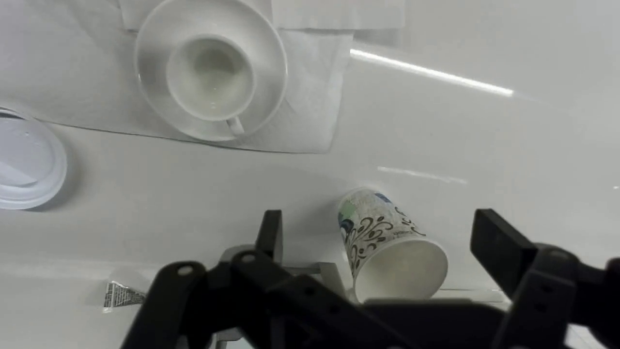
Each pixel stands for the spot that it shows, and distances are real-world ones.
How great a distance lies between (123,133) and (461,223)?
1.269 feet

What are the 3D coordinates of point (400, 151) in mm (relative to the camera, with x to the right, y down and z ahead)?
(93, -27, 376)

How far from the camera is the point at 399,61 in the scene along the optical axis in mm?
330

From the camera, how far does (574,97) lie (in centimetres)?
38.4

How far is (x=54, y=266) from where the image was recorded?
0.36 meters

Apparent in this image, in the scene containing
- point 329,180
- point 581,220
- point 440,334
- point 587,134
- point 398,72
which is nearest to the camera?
point 440,334

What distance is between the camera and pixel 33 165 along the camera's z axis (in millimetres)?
309

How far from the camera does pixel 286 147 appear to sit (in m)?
0.35

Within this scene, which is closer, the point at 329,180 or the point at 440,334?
the point at 440,334

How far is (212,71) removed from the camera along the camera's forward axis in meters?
0.29

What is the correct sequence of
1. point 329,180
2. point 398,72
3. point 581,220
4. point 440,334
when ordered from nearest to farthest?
point 440,334
point 398,72
point 329,180
point 581,220

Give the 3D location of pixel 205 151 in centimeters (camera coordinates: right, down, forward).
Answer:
(-10.1, -2.3, 33.6)

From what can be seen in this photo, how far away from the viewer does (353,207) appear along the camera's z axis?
0.36 m

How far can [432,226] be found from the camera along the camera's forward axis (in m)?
0.43

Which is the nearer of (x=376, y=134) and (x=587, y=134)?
(x=376, y=134)

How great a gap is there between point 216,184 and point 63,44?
0.17 m

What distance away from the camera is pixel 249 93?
277 millimetres

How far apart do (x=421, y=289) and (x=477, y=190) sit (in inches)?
6.42

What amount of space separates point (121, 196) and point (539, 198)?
18.89 inches

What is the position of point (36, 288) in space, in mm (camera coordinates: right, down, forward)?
(-289, 117, 373)

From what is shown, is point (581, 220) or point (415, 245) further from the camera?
point (581, 220)

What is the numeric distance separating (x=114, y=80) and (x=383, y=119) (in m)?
0.24

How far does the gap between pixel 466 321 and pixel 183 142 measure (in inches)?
11.57
